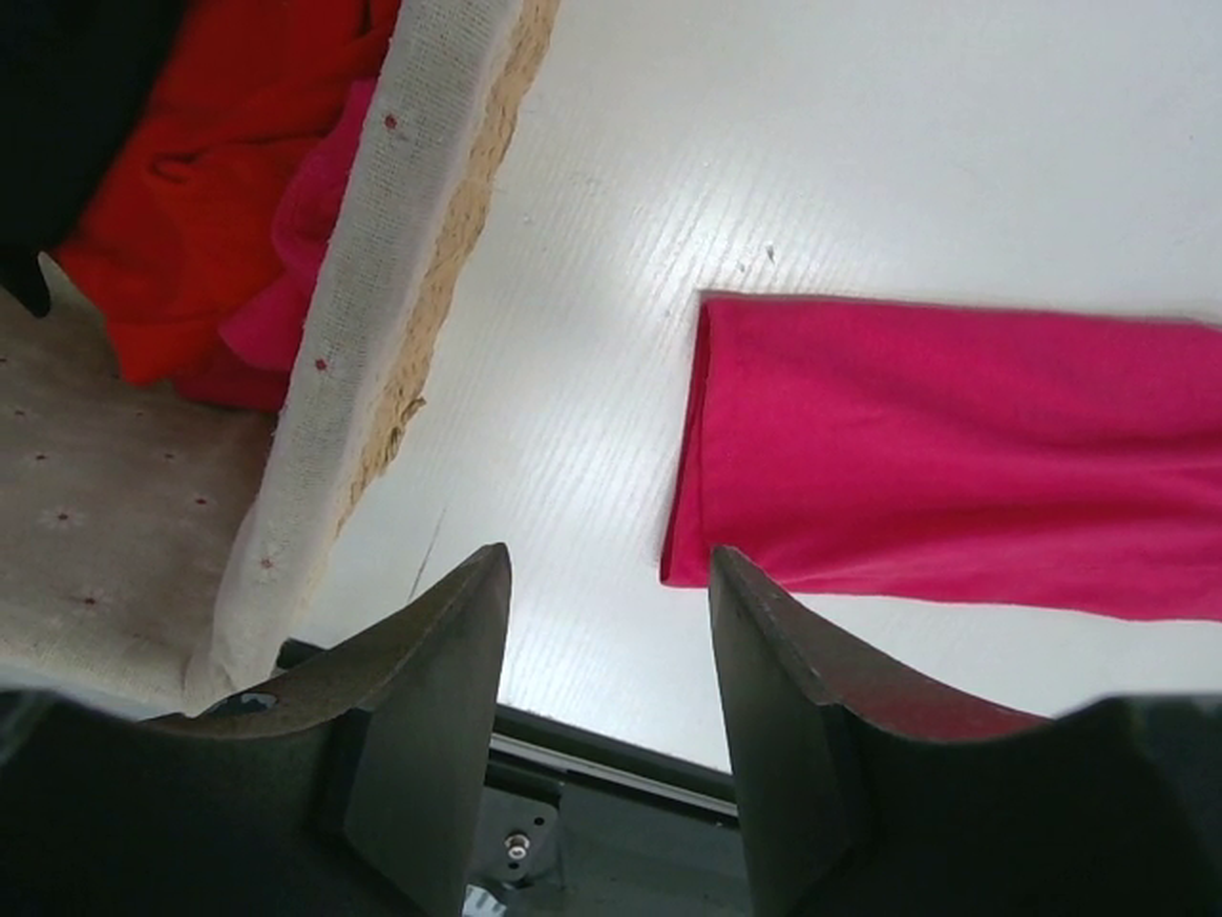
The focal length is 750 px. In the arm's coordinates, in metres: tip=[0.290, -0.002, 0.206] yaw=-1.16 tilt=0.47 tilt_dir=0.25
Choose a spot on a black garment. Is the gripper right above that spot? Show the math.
Black garment: pixel (83, 62)
Going straight down, the gripper lands at: (578, 331)
Gap right in the picture ≈ -0.141 m
Gap up in the picture ≈ 0.097 m
Picture right, in the arm's axes = (cos(yaw), sin(yaw)) = (cos(-1.16), sin(-1.16)) = (0.399, -0.917)
Picture up, in the arm's axes = (-sin(yaw), cos(yaw)) = (0.917, 0.399)
Move = gap right * picture right + gap up * picture up = -0.141 * (0.399, -0.917) + 0.097 * (0.917, 0.399) = (0.033, 0.168) m
New position = tip + move = (0.290, -0.002) + (0.033, 0.168) = (0.323, 0.166) m
Distance to move = sqrt(0.033^2 + 0.168^2) = 0.171 m
Lined up (within 0.02 m)? 0.171 >= 0.02, so no
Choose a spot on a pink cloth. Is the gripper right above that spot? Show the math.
Pink cloth: pixel (940, 453)
Going straight down, the gripper lands at: (578, 331)
Gap right in the picture ≈ 0.162 m
Gap up in the picture ≈ -0.054 m
Picture right, in the arm's axes = (cos(yaw), sin(yaw)) = (cos(-1.16), sin(-1.16)) = (0.399, -0.917)
Picture up, in the arm's axes = (-sin(yaw), cos(yaw)) = (0.917, 0.399)
Move = gap right * picture right + gap up * picture up = 0.162 * (0.399, -0.917) + (-0.054) * (0.917, 0.399) = (0.015, -0.170) m
New position = tip + move = (0.290, -0.002) + (0.015, -0.170) = (0.305, -0.172) m
Distance to move = sqrt(0.015^2 + (-0.170)^2) = 0.171 m
Lined up (within 0.02 m)? 0.171 >= 0.02, so no
